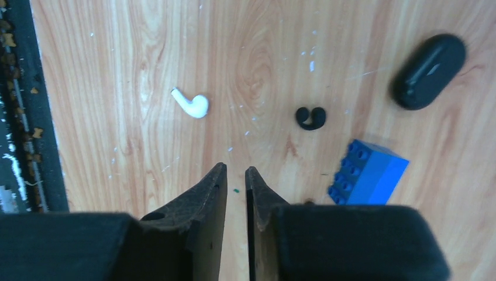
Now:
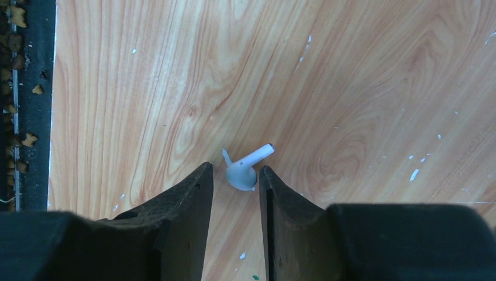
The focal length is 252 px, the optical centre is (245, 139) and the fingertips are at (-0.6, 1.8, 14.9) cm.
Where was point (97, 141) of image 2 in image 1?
[85, 109]
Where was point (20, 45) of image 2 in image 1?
[14, 61]
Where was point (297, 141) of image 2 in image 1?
[221, 66]
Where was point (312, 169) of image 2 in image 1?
[239, 84]
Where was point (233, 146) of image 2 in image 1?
[179, 82]
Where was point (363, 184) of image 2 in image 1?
[280, 84]
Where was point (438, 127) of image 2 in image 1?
[310, 26]
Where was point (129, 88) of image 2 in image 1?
[96, 63]
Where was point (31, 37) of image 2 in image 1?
[21, 52]
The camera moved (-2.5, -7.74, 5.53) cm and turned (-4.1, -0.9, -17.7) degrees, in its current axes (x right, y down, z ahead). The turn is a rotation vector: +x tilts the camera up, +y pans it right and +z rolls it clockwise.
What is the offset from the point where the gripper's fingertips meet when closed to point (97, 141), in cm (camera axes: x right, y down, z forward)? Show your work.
Same point in image 1: (85, 109)
Lens distortion: small
With the camera's turn undone = (85, 109) rotated by (4.1, 0.9, 17.7) degrees = (107, 44)
Disparity in y = 44 − 141 = -97 px
Pixels from centre = 44 − 139 = -95 px
Depth = (focal length × move down − pixels from centre × move ahead) ÷ disparity = (252 × (-7.74) − (-95) × 5.53) ÷ (-97) = (-1950.48 − (-525.35)) ÷ (-97) = -1425.13 ÷ (-97) = 14.7 cm
Right of the camera ≈ -8.8 cm
Down from the camera ≈ 0.2 cm
From the fingertips = (right, down, depth) − fingertips = (-8.8, 0.2, 14.7) − (-0.6, 1.8, 14.9) = (-8.2, -1.6, -0.2) cm
Would closing now pinch that exact spot? no
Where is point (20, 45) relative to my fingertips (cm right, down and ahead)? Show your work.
Same point in image 1: (14, 61)
Lens distortion: small
With the camera's turn undone = (14, 61) rotated by (4.1, 0.9, 17.7) degrees = (51, -26)
Disparity in y = -26 − 45 = -71 px
Pixels from centre = -26 − 139 = -165 px
Depth = (focal length × move down − pixels from centre × move ahead) ÷ disparity = (252 × (-7.74) − (-165) × 5.53) ÷ (-71) = (-1950.48 − (-912.45)) ÷ (-71) = -1038.03 ÷ (-71) = 14.6 cm
Right of the camera ≈ -13.2 cm
Down from the camera ≈ -5.5 cm
From the fingertips = (right, down, depth) − fingertips = (-13.2, -5.5, 14.6) − (-0.6, 1.8, 14.9) = (-12.6, -7.3, -0.3) cm
Would closing now pinch that exact spot? no
